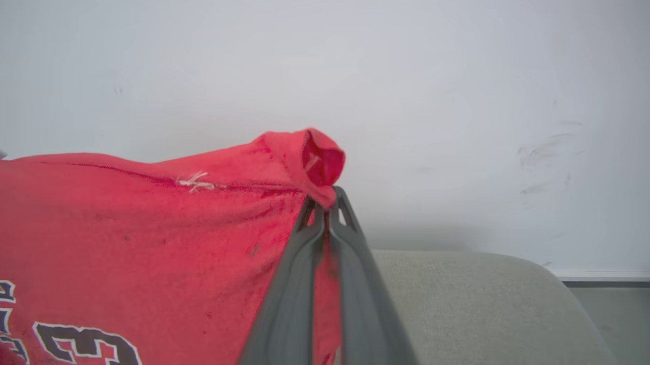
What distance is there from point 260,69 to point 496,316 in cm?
48.7

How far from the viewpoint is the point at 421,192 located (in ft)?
1.621

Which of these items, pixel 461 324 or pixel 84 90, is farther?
pixel 84 90

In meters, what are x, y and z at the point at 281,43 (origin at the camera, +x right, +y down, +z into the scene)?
(-0.062, -0.201, 0.361)

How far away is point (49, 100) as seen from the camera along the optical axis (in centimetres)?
47.1

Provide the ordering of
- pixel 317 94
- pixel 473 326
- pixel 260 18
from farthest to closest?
pixel 317 94 > pixel 260 18 > pixel 473 326

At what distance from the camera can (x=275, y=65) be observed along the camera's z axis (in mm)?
380

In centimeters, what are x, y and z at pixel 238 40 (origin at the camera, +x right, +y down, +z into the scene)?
(-12.6, -20.8, 36.5)

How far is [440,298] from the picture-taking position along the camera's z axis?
0.339 metres

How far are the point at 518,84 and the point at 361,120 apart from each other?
0.233m

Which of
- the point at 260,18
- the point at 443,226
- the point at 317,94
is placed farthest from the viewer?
the point at 443,226

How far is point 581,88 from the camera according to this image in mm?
339

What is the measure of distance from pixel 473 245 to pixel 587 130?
31.1 cm

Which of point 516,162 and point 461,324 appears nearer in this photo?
point 461,324

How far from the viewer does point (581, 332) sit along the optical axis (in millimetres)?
297

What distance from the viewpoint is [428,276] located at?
0.373m

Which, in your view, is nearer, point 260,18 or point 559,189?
point 260,18

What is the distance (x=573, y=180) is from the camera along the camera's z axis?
430 millimetres

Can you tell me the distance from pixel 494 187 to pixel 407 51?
308mm

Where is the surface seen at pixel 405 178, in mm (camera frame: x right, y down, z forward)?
(159, -2, 479)

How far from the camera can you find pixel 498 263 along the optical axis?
38.7cm

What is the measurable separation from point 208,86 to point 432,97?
1.200 feet

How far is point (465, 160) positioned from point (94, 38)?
0.664 meters
